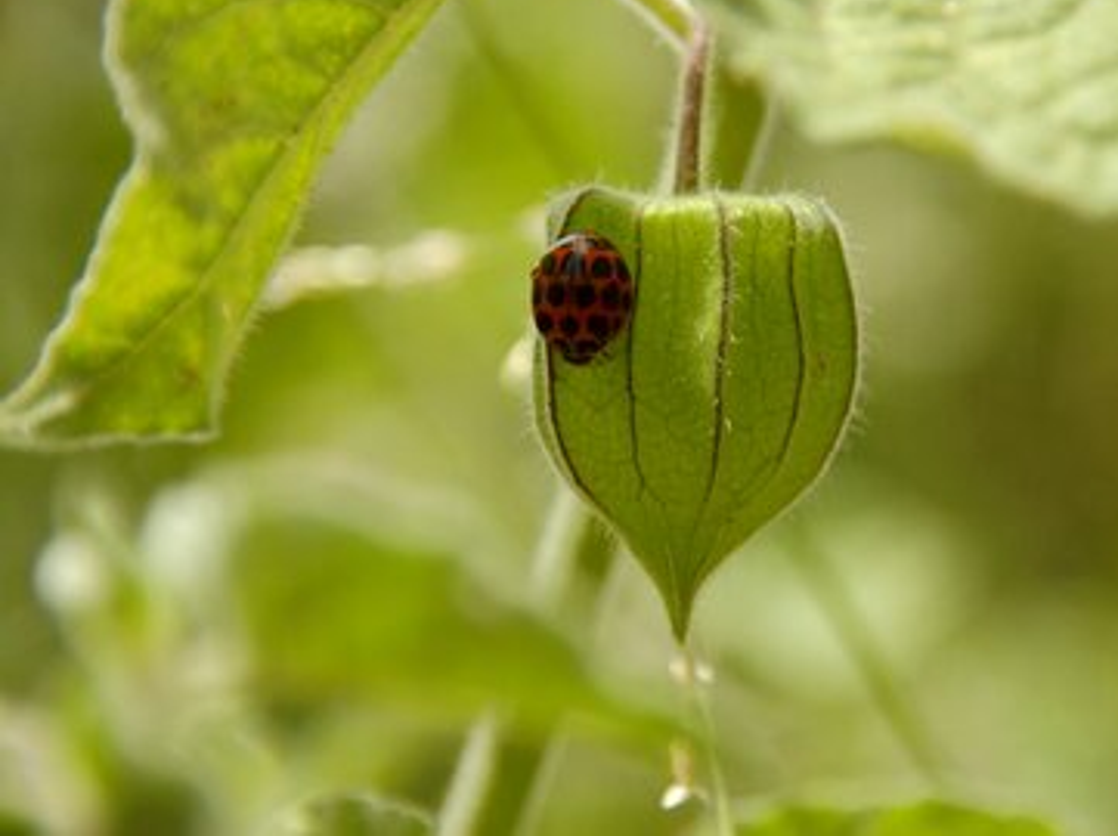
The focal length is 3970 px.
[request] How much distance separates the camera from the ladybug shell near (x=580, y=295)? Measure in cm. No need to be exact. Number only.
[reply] 21
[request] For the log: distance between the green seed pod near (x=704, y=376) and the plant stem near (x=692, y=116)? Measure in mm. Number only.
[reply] 15
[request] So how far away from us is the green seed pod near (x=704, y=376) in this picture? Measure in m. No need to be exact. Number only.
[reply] 0.21
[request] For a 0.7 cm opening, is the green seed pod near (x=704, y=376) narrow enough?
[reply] No.
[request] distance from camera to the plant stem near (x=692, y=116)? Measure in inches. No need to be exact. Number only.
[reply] 9
